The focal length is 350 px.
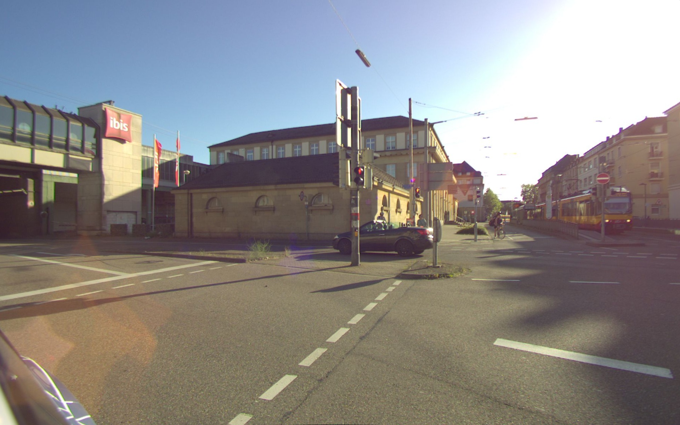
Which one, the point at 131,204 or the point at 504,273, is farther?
the point at 131,204

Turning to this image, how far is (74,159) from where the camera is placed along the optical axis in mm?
29100

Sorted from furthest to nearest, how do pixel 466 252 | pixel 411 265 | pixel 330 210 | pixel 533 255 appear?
pixel 330 210 → pixel 466 252 → pixel 533 255 → pixel 411 265

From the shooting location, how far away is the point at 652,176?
58.8 m

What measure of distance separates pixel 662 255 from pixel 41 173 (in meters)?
44.3

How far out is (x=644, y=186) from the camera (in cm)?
5904

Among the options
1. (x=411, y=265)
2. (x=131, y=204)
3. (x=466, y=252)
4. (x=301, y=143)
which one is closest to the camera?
(x=411, y=265)

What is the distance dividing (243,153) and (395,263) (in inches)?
1973

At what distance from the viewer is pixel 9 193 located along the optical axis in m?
32.7

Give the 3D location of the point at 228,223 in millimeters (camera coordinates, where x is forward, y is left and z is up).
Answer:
(25030, 7535, -818)

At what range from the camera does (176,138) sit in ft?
102

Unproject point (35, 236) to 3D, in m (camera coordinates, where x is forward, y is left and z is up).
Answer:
(32.75, 27.77, -2.29)

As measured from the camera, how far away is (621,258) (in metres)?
11.1

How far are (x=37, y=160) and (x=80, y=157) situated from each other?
3088 millimetres

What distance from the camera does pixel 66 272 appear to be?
10.1m

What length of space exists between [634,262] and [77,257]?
1934cm

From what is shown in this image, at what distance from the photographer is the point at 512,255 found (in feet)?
41.4

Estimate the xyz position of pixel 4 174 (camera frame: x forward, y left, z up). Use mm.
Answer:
(31263, 29237, 3201)

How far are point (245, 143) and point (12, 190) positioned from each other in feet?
97.9

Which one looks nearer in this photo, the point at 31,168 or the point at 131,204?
the point at 31,168

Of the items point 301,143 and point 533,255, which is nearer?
point 533,255

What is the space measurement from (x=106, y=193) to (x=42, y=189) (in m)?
7.77

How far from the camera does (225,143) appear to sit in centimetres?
6010
